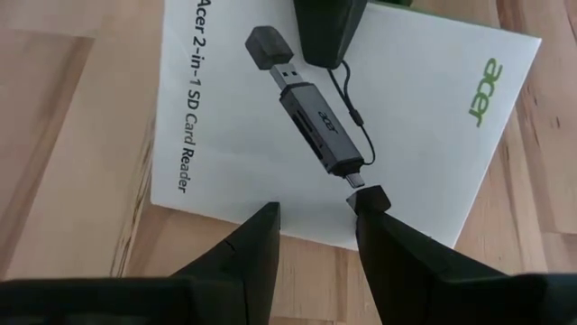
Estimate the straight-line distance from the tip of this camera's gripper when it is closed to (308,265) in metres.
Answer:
0.021

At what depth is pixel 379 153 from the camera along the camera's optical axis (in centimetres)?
10.2

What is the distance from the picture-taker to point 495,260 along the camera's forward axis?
4.60 inches

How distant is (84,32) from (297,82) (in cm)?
11.2

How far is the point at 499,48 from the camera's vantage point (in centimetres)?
8.6

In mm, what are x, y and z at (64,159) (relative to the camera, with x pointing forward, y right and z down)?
(116, -92, -2)

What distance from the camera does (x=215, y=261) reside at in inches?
2.53

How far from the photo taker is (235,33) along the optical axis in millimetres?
95

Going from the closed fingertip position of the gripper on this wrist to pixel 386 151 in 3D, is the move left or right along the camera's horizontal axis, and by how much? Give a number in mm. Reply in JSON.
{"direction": "right", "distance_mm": 21}

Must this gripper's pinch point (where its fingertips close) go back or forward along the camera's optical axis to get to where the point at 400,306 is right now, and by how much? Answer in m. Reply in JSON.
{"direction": "back", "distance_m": 0.038}

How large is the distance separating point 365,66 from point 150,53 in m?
0.100

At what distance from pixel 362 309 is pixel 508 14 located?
0.171m

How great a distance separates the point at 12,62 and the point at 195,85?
0.095 metres

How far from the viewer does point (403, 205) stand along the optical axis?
10.6cm

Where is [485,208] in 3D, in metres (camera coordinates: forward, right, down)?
(0.123, 0.081, 0.019)

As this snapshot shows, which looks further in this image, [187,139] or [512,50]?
[187,139]

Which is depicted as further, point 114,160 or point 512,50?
point 114,160

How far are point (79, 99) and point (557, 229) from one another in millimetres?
210

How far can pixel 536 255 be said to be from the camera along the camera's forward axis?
4.65 inches

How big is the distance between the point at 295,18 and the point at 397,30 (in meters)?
0.032

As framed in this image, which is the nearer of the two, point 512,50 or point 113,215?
point 512,50

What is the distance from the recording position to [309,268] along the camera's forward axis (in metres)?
0.111

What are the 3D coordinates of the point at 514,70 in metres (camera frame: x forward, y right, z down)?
(0.087, 0.066, -0.028)

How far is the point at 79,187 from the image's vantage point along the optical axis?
0.372 feet

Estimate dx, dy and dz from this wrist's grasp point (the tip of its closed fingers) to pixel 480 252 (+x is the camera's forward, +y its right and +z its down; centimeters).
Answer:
(0.8, 6.5, 1.7)
